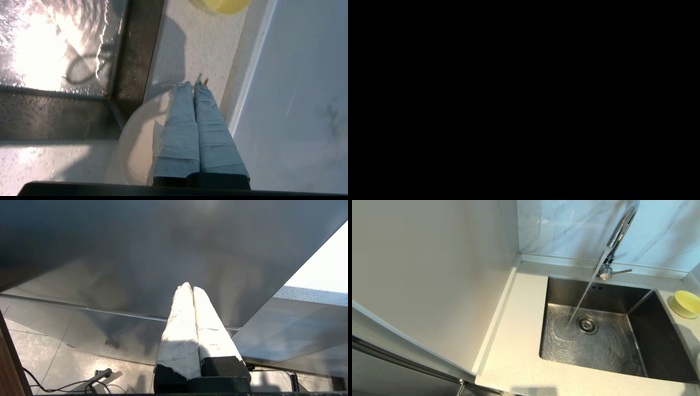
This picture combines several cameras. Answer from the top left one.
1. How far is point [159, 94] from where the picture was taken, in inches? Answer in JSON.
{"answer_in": 11.3}
